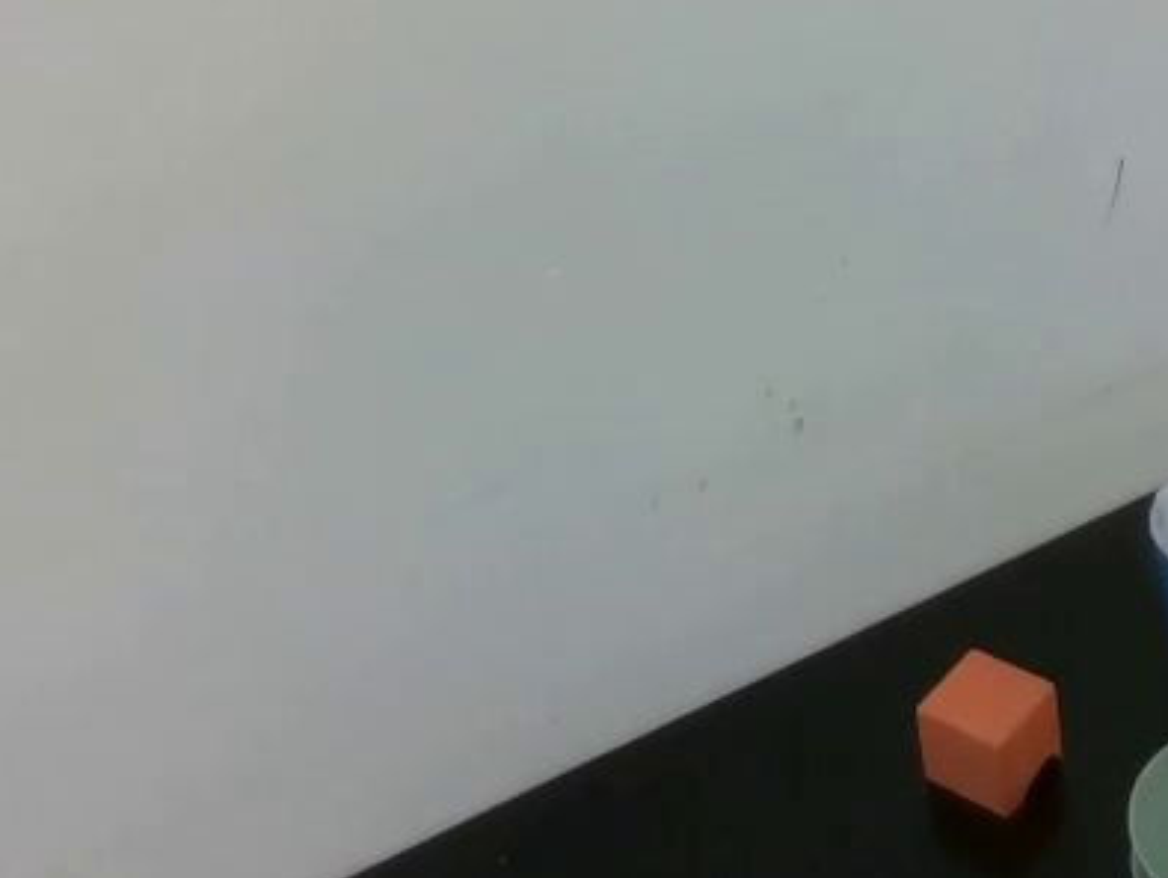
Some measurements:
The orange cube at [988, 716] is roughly 5.0 centimetres across.
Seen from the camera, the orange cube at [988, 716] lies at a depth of 65.1 centimetres.
